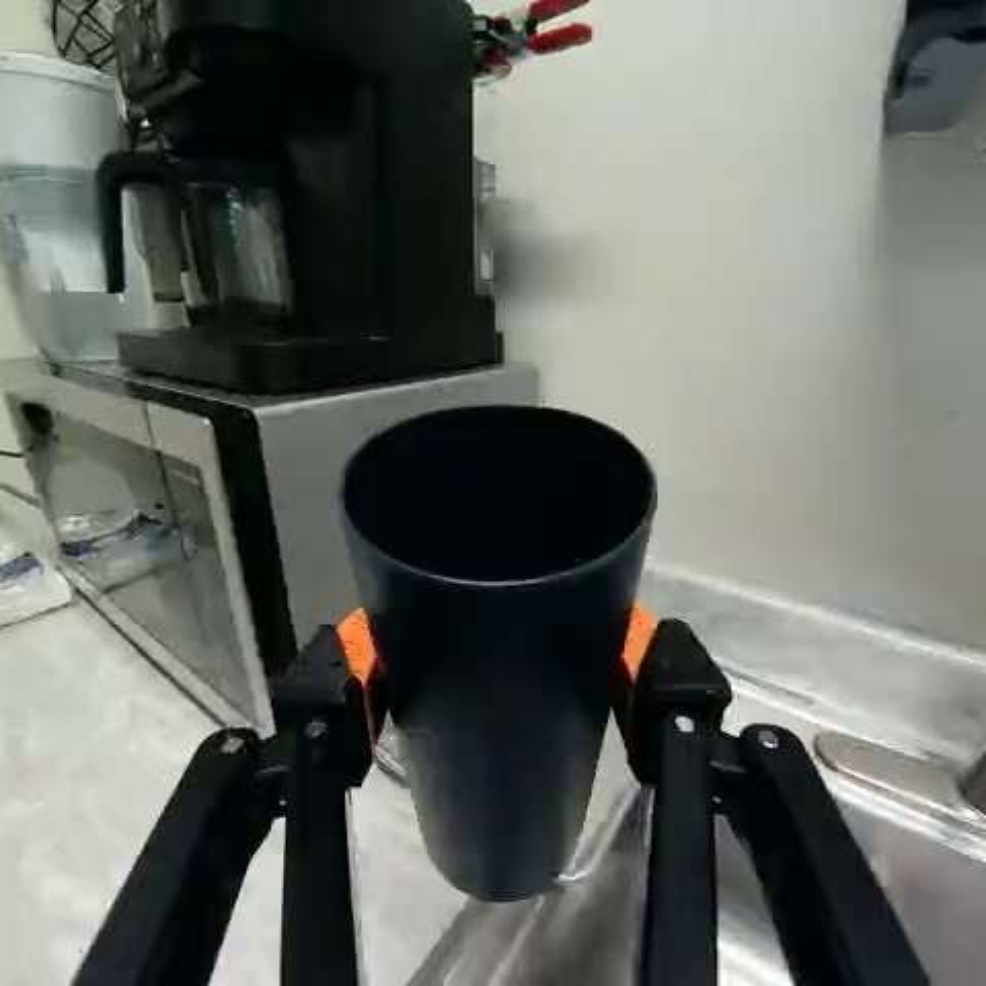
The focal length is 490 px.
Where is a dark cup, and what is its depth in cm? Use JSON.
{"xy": [498, 524], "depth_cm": 17.1}
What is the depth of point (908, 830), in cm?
39.1
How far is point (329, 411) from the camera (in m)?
0.344
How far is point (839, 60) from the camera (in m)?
0.385
